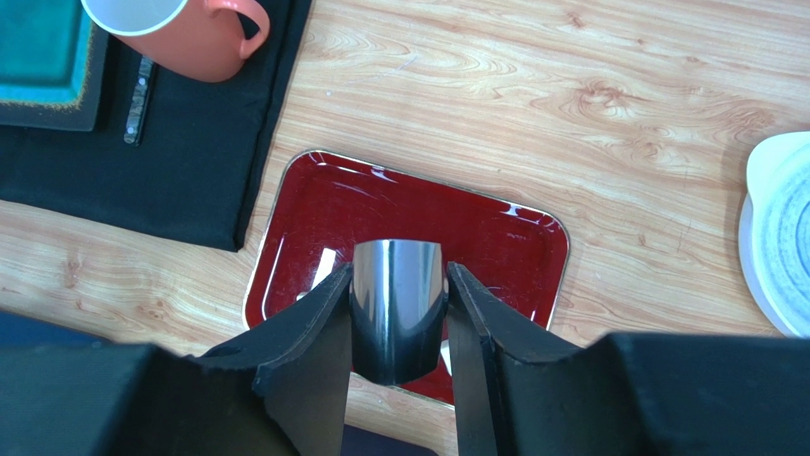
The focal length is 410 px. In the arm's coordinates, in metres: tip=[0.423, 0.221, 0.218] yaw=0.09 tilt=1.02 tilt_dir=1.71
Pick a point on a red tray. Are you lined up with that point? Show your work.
Red tray: pixel (350, 201)
Where the gripper would land if lowered straight down: (397, 273)
Error right in the image ≈ -0.058 m
Error up in the image ≈ 0.065 m
Image right, in the arm's axes = (cos(yaw), sin(yaw)) = (cos(0.09), sin(0.09)) = (0.996, 0.090)
Image up, in the arm's axes = (-sin(yaw), cos(yaw)) = (-0.090, 0.996)
Move = error right · image right + error up · image up = -0.058 · (0.996, 0.090) + 0.065 · (-0.090, 0.996) = (-0.064, 0.060) m
New position = tip + move = (0.423, 0.221) + (-0.064, 0.060) = (0.359, 0.281) m
Distance to move = √((-0.064)² + 0.060²) = 0.088 m
Lined up (within 0.02 m)? 0.088 ≥ 0.02, so no
